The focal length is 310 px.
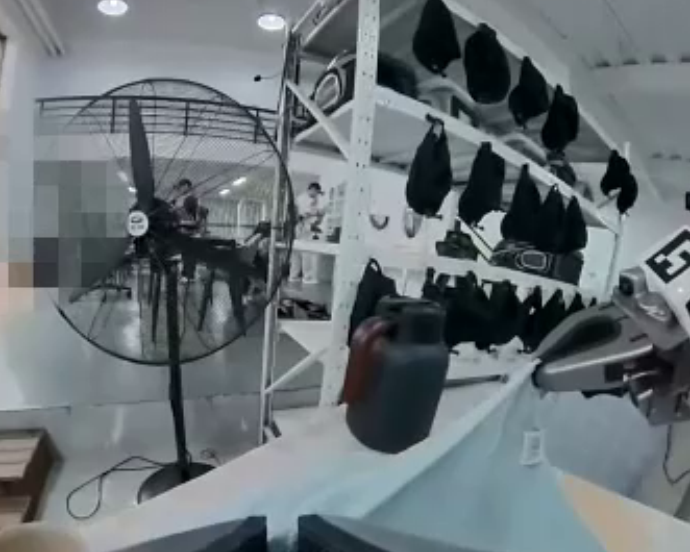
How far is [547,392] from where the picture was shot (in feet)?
0.894

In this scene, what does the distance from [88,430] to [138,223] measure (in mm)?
1134

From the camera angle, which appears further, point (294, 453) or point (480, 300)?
point (480, 300)

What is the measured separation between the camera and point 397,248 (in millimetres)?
953

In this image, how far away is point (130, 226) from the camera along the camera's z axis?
69.6cm

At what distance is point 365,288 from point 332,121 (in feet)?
1.868

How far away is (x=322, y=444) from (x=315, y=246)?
0.707 m

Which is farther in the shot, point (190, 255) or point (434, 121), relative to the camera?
point (434, 121)

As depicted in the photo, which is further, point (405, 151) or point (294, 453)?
point (405, 151)

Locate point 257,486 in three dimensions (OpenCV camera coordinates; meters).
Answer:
(-0.097, 0.247, 0.306)

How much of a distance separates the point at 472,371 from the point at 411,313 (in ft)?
3.111

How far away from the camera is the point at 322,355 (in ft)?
3.283

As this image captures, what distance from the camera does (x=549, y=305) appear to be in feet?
4.602

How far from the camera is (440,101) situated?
44.51 inches

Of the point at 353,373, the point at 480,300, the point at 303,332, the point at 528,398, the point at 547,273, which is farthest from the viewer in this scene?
the point at 547,273

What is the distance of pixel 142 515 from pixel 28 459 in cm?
119.5

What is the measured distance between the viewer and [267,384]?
1.420 meters

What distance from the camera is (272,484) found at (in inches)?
12.33

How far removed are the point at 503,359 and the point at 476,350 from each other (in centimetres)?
19.1

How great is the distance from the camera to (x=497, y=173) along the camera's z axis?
1.007m

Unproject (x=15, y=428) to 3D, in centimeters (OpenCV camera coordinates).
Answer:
(-147.1, 60.1, 82.0)

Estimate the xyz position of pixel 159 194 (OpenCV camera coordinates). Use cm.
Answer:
(-48.9, -24.6, 78.3)

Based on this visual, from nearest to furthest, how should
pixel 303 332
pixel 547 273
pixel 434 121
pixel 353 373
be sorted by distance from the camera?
pixel 353 373
pixel 434 121
pixel 303 332
pixel 547 273
